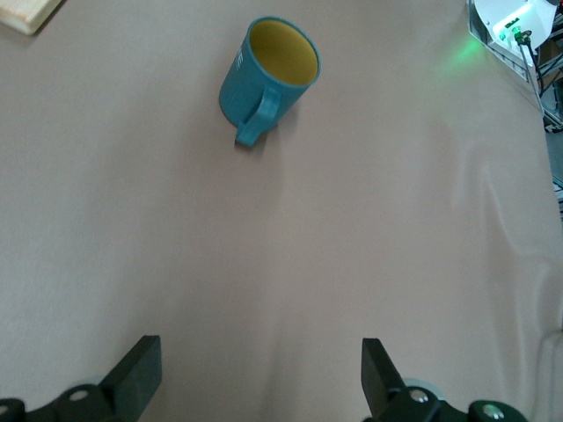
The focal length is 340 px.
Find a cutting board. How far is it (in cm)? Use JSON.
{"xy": [24, 15], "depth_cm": 29.7}
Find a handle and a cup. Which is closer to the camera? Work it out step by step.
Handle: pixel (260, 120), depth ≈ 32.4 cm
Cup: pixel (276, 65), depth ≈ 36.7 cm
Compare the depths: 32.4 < 36.7
Closer to the camera: handle
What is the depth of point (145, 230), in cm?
30.4
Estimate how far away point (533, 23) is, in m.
0.76
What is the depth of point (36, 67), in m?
0.30
